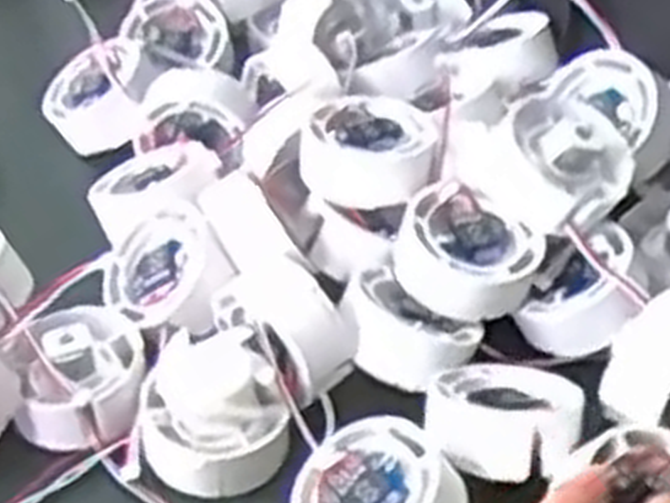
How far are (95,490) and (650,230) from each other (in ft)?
0.829

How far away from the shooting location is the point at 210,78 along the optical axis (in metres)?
0.576

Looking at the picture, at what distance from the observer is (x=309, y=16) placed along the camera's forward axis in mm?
645

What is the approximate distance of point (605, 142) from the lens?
515mm

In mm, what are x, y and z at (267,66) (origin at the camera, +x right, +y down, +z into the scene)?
(-32, -88, 624)

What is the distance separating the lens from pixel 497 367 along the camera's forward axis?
493 millimetres

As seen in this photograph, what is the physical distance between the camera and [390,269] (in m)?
0.515

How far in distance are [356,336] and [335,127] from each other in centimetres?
9.9

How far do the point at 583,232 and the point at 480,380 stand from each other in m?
0.076

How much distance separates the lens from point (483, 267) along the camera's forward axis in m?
0.498

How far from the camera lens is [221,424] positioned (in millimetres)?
476

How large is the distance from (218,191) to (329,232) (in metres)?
0.048

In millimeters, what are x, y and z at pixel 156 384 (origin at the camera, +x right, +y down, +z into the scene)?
(-66, 49, 485)

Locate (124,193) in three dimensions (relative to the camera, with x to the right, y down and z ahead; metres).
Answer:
(-0.091, -0.025, 0.567)

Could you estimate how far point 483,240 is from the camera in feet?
1.667

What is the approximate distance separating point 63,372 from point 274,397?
81 millimetres

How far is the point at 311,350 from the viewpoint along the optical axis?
0.480m
